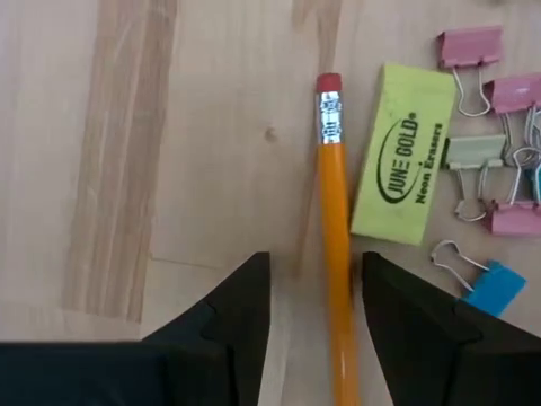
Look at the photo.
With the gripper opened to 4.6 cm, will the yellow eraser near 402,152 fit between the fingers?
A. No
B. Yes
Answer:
B
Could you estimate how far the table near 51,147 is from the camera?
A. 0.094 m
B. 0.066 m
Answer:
A
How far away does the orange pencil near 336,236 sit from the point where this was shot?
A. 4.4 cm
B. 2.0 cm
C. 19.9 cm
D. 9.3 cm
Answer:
D
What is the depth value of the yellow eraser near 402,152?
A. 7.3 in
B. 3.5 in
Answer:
B
